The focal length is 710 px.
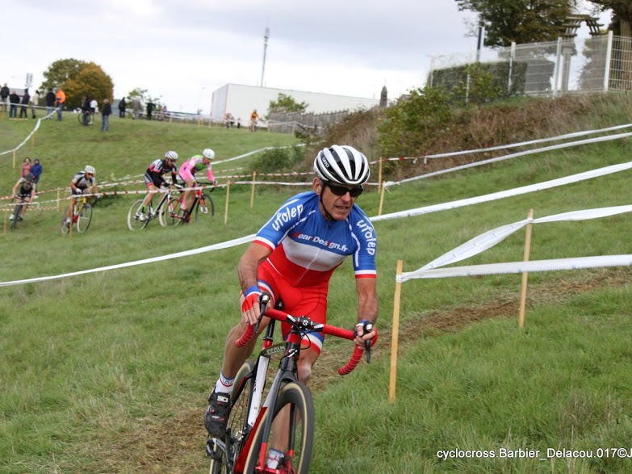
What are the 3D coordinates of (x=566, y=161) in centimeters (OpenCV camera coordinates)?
(625, -188, 1785)

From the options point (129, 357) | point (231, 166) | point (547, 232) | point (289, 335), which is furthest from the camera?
point (231, 166)

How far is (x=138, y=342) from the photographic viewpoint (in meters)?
8.39

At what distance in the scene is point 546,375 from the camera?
17.6ft

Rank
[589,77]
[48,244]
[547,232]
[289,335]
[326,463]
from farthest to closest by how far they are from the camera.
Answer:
[589,77] > [48,244] > [547,232] > [326,463] > [289,335]

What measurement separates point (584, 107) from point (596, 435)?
1770 centimetres

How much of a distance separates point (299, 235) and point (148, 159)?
33788mm

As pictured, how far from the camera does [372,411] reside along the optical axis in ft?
17.5

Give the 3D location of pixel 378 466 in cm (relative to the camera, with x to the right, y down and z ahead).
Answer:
(39, 144, 449)

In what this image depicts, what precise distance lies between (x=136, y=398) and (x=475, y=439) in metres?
3.38

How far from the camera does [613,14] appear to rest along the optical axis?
94.3ft

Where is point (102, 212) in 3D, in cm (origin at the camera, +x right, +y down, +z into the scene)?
(-724, -82, 2413)

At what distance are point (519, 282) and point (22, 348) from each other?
242 inches

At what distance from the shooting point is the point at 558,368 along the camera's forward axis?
5489 millimetres

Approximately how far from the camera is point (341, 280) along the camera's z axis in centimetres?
1036

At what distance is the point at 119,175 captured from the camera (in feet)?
109

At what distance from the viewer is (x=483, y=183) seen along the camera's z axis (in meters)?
18.1

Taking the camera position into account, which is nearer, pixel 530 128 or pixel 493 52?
pixel 530 128

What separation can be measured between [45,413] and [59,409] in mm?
164

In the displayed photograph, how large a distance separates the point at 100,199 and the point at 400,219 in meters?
14.8

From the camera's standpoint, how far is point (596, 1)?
26.7 metres

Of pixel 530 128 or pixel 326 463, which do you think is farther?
pixel 530 128

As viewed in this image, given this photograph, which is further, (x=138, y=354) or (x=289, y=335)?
(x=138, y=354)
